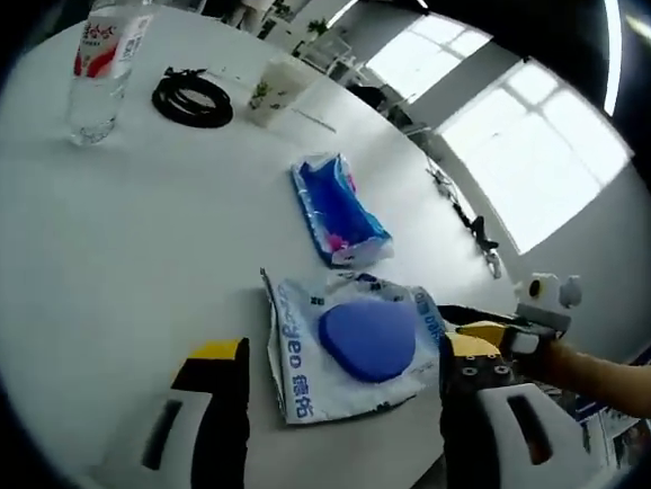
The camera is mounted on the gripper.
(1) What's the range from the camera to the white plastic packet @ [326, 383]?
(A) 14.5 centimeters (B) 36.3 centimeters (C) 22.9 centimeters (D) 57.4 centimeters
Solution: A
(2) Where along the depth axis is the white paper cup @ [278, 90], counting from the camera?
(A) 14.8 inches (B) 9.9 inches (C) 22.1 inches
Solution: B
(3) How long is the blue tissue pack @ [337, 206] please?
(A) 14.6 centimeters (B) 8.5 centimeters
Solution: A
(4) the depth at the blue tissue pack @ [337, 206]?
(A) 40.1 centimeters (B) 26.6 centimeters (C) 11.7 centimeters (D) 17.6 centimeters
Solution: B
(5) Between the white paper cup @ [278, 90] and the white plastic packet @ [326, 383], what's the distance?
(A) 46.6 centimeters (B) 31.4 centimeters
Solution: B
